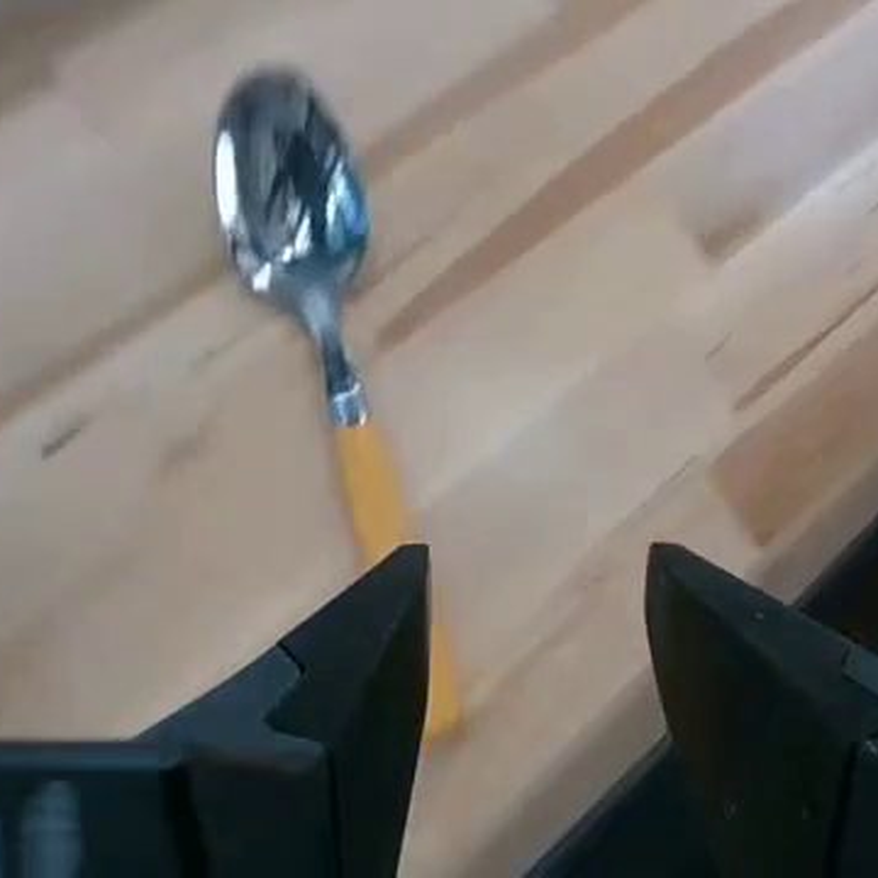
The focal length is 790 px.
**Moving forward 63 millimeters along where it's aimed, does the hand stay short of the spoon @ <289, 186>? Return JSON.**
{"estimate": true}

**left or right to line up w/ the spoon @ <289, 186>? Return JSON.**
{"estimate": "left"}

